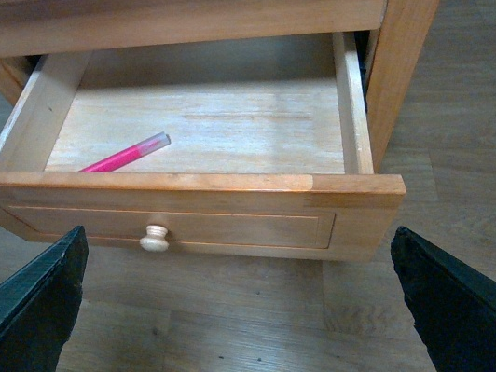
1. How far does the hand need to go straight ahead to be even with the pink marker at [125, 154]?
approx. 0.279 meters
2. How far in front of the tool tip does the open wooden drawer at [183, 182] sit along the gripper's pointing direction, ignoring sideways offset?
approx. 0.138 meters
3. Must the jaws be moved left so they line up with the open wooden drawer at [183, 182]? Yes or no?
yes
4. does the gripper need to shift left to line up with the pink marker at [125, 154]
Yes or no?
yes
